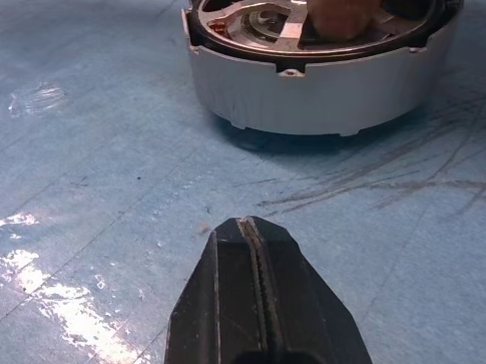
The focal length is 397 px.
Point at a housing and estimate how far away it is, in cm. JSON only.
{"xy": [323, 86], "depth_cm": 13.2}
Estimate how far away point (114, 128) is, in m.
0.187
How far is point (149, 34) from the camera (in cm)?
25.1
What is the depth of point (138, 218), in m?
0.147
